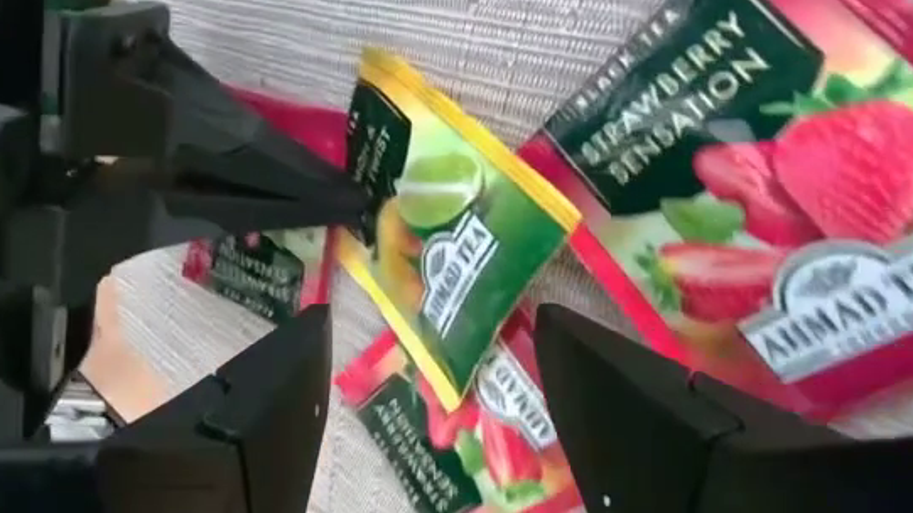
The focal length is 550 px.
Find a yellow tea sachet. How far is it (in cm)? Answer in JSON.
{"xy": [470, 220], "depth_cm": 13.3}
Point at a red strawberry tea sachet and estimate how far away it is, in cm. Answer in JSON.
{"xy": [476, 458], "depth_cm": 14.8}
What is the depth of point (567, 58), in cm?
11.5
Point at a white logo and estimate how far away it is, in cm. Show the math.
Location: (848, 282)
Endpoints: (814, 246), (859, 353)
Size in the image = √((859 − 814)² + (353 − 246)²) = 116 px
Physical size ≈ 1.9 cm
Depth = focal length × physical size ÷ size in the image = 550 × 1.9 ÷ 116 = 9.0 cm
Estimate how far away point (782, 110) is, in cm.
9.1
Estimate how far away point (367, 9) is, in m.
0.148
